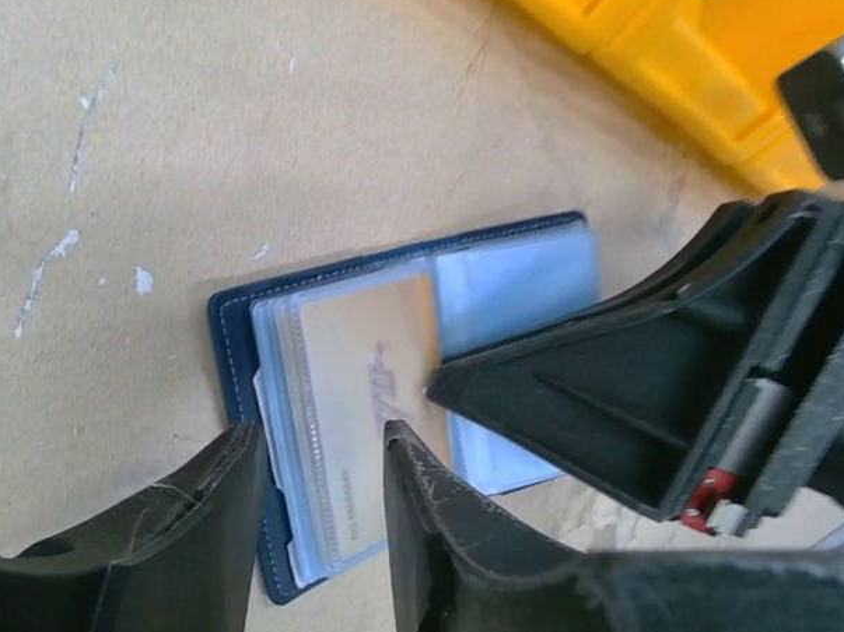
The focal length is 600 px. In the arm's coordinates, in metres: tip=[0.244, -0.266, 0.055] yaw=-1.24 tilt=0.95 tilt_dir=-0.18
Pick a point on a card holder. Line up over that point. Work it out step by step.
Card holder: at (238, 343)
Spot straight below the gripper: (249, 411)
Error right in the image ≈ -0.004 m
Error up in the image ≈ 0.020 m
Image right, in the arm's axes = (cos(yaw), sin(yaw)) = (cos(-1.24), sin(-1.24)) = (0.325, -0.946)
Image up, in the arm's axes = (-sin(yaw), cos(yaw)) = (0.946, 0.325)
Move = error right * image right + error up * image up = -0.004 * (0.325, -0.946) + 0.020 * (0.946, 0.325) = (0.018, 0.010) m
Goal = tip + move = (0.244, -0.266) + (0.018, 0.010) = (0.262, -0.256) m
Length of the move = sqrt(0.018^2 + 0.010^2) = 0.021 m
Already lined up (within 0.02 m)? 0.021 >= 0.02, so no
